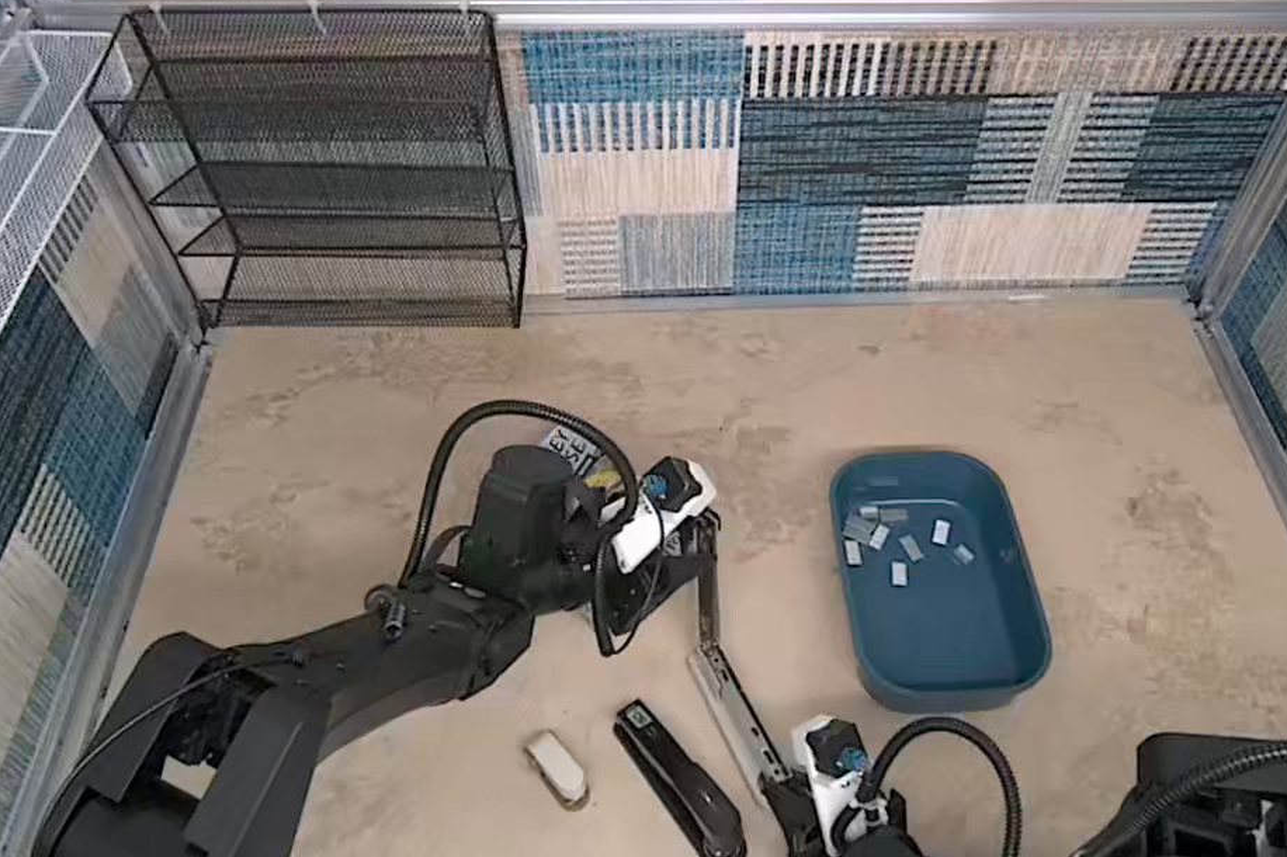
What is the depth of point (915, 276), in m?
1.26
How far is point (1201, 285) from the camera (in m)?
1.25
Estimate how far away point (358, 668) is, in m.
0.56
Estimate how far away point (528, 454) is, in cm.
75.2
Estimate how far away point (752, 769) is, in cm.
88.0
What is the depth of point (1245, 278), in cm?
121.3
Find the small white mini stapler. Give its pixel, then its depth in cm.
(552, 760), 86.3 cm
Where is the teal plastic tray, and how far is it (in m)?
(946, 592), 0.979 m
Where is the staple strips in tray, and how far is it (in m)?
(870, 524), 1.030 m
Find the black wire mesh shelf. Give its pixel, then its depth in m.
(305, 167), 1.126 m
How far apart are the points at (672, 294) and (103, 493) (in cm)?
65.0
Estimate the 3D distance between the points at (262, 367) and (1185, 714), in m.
0.99
